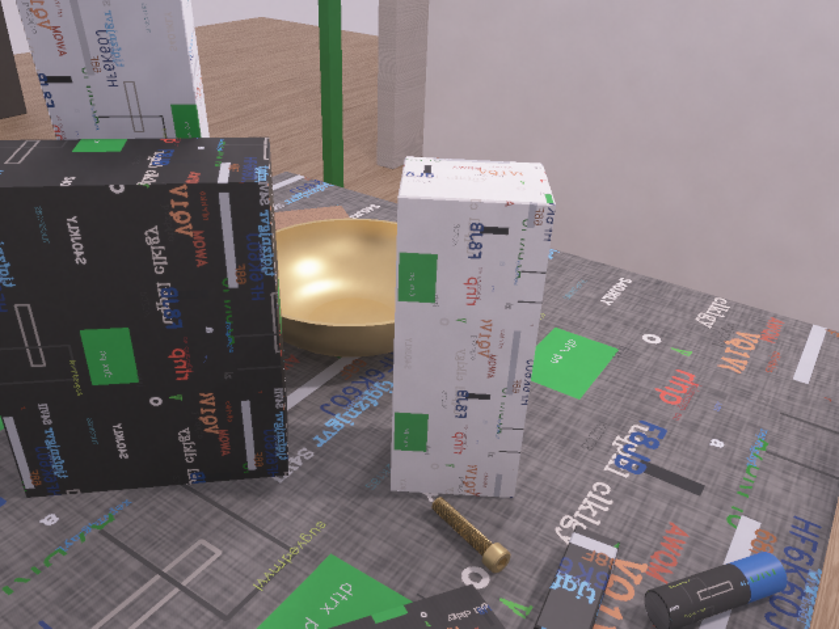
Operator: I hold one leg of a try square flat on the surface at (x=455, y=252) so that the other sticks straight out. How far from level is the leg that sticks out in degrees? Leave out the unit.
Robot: 0
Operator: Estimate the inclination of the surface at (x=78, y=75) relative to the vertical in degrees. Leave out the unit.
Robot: 13
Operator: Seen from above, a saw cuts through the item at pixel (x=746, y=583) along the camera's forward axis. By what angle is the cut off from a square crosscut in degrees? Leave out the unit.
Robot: 21
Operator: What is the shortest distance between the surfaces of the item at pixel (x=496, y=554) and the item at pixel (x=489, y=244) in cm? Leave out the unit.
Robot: 1
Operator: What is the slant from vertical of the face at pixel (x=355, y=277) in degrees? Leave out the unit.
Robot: 57
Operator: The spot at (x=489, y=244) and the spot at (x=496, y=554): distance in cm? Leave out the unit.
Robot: 14
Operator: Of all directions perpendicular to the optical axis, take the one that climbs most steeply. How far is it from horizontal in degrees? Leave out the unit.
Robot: 59
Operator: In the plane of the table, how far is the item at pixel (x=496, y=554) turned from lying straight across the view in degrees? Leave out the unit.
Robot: 52
